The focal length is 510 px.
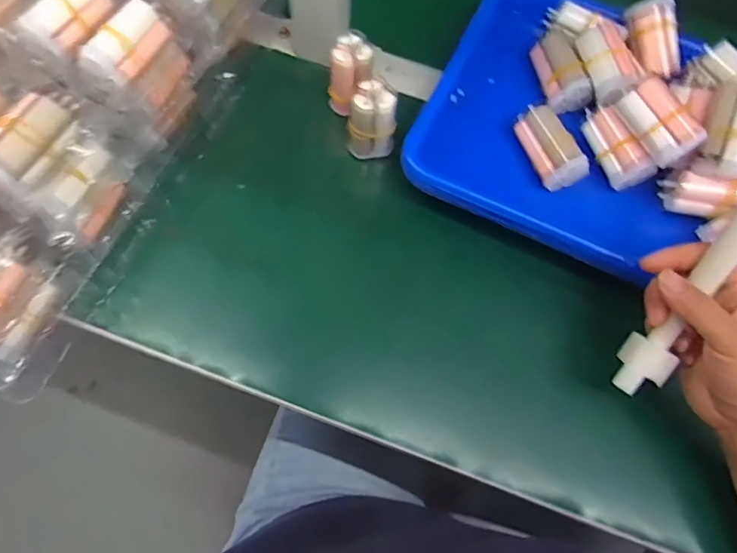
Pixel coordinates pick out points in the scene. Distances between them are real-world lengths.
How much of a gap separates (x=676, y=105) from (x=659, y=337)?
0.178 meters

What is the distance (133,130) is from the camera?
0.374 m

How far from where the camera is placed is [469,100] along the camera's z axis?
45.2 cm

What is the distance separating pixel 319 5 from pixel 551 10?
8.37 inches

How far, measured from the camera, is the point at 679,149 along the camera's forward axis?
14.87 inches

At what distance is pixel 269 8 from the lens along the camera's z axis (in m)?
0.485

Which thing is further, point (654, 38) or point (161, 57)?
point (654, 38)

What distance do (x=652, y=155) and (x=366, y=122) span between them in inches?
8.66

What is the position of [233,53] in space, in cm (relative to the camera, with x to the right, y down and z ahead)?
(-12.4, -20.3, 46.6)

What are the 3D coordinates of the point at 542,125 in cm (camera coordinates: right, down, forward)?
(13.9, -12.1, 41.1)

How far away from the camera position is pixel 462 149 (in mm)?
432

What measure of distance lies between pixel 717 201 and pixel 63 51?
490mm

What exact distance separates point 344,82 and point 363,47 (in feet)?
0.099

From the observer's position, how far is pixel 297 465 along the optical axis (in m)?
0.517

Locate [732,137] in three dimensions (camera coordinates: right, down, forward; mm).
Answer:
(263, -100, 373)

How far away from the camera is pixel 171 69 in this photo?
396 millimetres

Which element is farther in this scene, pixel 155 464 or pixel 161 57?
pixel 155 464

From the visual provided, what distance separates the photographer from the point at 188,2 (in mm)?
381

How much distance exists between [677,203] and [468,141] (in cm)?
17.2

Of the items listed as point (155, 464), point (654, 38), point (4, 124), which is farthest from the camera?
point (155, 464)

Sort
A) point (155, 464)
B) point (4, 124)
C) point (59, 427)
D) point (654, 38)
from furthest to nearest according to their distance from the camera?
1. point (155, 464)
2. point (59, 427)
3. point (654, 38)
4. point (4, 124)

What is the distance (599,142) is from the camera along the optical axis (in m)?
0.423

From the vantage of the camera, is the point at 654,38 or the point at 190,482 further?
the point at 190,482
